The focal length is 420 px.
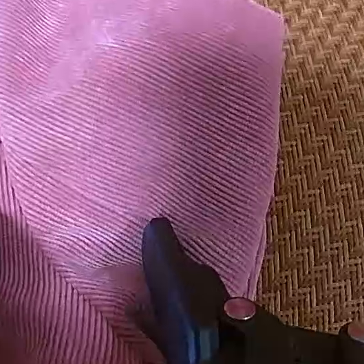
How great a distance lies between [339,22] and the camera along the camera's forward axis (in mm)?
220

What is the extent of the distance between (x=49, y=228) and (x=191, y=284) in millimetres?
49

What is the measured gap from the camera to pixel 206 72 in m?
0.138

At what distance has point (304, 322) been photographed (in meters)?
0.172

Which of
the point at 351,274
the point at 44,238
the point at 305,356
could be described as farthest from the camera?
the point at 351,274

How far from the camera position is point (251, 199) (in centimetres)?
13.5

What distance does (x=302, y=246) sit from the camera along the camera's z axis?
185 mm

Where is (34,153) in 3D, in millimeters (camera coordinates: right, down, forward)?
(-45, -8, 127)

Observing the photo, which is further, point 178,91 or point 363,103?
point 363,103

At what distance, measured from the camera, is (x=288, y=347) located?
7.7 cm

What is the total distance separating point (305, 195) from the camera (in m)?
0.192

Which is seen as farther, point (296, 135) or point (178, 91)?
point (296, 135)

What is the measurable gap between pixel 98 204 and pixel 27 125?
3.6 cm

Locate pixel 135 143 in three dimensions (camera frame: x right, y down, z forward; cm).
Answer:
(-1.4, -1.2, 12.9)

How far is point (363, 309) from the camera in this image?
0.168 metres

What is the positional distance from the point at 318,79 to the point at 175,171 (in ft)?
0.395

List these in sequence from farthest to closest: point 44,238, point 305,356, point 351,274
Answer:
1. point 351,274
2. point 44,238
3. point 305,356

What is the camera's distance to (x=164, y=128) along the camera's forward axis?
0.132m

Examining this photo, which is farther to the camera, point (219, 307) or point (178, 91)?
point (178, 91)

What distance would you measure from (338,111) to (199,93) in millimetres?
99

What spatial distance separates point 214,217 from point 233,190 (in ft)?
0.035

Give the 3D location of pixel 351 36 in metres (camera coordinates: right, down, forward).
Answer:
(0.098, -0.074, 0.215)

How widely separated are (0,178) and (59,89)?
0.035 m
